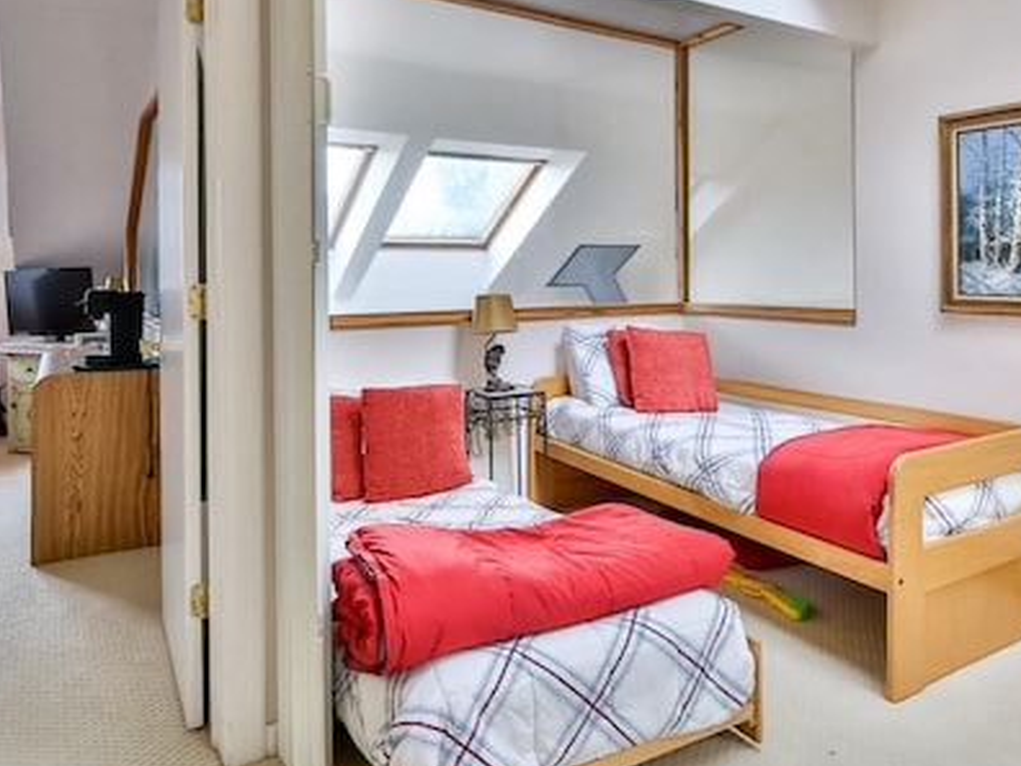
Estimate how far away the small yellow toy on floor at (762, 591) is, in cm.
273.4
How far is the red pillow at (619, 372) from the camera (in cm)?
376.4
